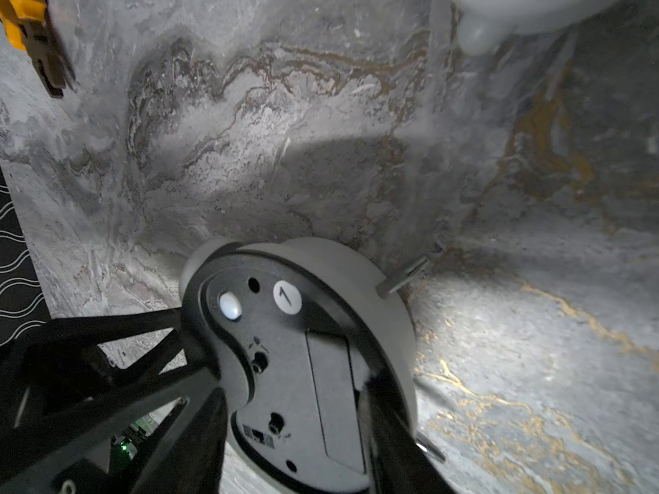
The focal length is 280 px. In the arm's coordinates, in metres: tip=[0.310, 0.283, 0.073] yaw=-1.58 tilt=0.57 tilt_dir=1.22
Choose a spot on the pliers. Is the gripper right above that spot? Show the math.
Pliers: pixel (49, 65)
Where the gripper would land: (318, 379)
Gap right in the image ≈ -0.272 m
Gap up in the image ≈ 0.142 m
Image right, in the arm's axes = (cos(yaw), sin(yaw)) = (cos(-1.58), sin(-1.58)) = (-0.009, -1.000)
Image up, in the arm's axes = (-sin(yaw), cos(yaw)) = (1.000, -0.009)
Move = gap right × image right + gap up × image up = -0.272 × (-0.009, -1.000) + 0.142 × (1.000, -0.009) = (0.144, 0.271) m
Target = tip + move = (0.310, 0.283) + (0.144, 0.271) = (0.454, 0.554) m
Distance to move = √(0.144² + 0.271²) = 0.307 m
Lined up (within 0.02 m)? 0.307 ≥ 0.02, so no
